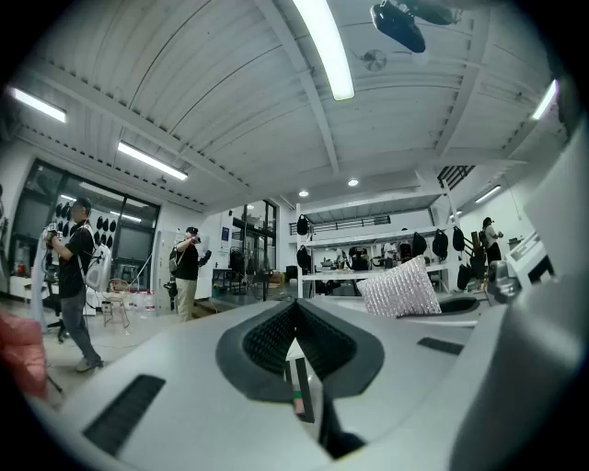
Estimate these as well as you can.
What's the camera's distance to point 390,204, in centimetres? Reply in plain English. I'd estimate 161 cm.
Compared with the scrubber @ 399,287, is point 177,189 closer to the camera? No
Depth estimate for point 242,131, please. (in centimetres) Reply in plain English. That's 161 cm.
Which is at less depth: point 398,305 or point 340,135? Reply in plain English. Point 398,305, it seems.
